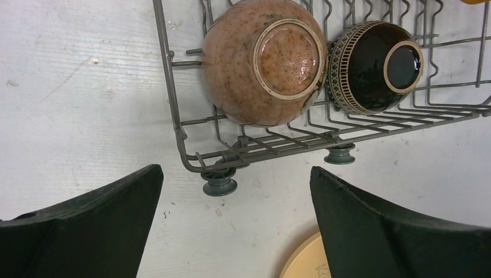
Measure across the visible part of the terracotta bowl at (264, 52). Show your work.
Physical size ≈ 11.1 cm
Opposite edges: (202, 63), (326, 63)
Size in the image = 326 − 202 = 124 px
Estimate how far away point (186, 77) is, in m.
0.266
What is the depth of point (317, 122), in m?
0.322
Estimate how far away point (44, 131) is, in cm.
23.7
